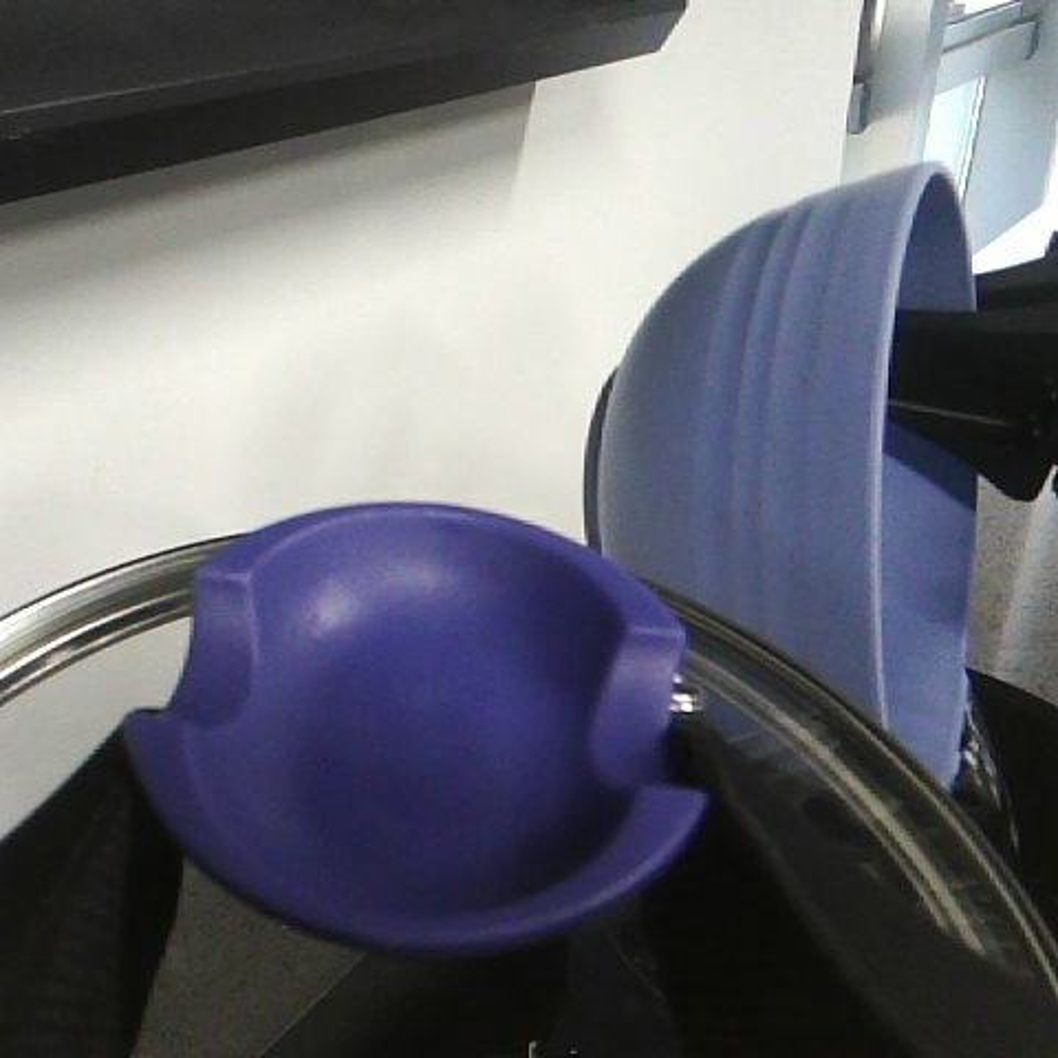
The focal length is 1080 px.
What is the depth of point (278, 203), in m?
0.42
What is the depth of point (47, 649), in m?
0.18
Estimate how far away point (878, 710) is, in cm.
19.7
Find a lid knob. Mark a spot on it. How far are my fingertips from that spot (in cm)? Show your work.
Where the fingertips would meet: pixel (420, 794), depth: about 11.6 cm
Lid knob: pixel (424, 739), depth: about 11.6 cm
Ahead = object depth - fingertip depth = 11.6 - 11.6 = 0.0 cm
Right of the fingertips: about 0.0 cm
Down from the fingertips: about -0.6 cm
Distance = sqrt(ahead^2 + right^2 + down^2) = sqrt(0.0^2 + 0.0^2 + (-0.6)^2) = 0.6 cm
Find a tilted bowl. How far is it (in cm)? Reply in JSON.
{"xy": [776, 441], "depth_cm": 21.5}
